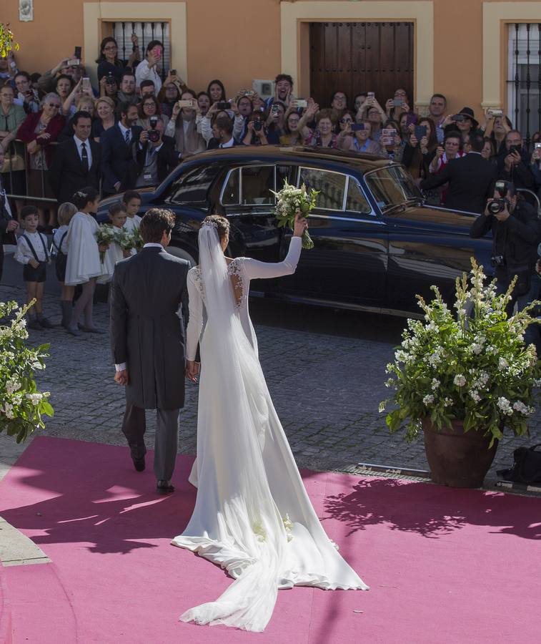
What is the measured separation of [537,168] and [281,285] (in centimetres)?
381

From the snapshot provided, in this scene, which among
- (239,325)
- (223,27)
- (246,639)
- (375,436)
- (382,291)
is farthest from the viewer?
(223,27)

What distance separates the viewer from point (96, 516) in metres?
6.80

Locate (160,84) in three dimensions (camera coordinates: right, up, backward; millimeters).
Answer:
(-1657, 3578, -17000)

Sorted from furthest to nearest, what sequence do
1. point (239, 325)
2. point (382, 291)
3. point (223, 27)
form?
point (223, 27)
point (382, 291)
point (239, 325)

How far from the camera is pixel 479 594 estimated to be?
18.8 ft

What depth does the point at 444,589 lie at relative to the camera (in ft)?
19.0

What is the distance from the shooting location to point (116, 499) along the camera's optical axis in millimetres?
7148

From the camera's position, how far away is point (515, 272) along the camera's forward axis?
978cm

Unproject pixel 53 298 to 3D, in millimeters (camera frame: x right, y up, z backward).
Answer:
(-2495, 268, -13008)

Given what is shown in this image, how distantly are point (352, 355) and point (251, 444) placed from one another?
4.51 meters

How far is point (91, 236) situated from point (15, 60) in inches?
323

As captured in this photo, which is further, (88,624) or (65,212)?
(65,212)

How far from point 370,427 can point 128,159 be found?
22.1 ft

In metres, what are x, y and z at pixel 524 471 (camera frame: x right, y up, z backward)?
(1.67, -0.99, -7.44)

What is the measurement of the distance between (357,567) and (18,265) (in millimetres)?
9571

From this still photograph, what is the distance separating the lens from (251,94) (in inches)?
610

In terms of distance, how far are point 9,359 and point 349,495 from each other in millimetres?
2358

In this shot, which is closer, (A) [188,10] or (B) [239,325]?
(B) [239,325]

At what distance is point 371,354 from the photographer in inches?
433

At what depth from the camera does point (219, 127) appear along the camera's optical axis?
563 inches

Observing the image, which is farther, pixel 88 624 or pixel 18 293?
pixel 18 293

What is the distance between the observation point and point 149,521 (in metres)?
6.72
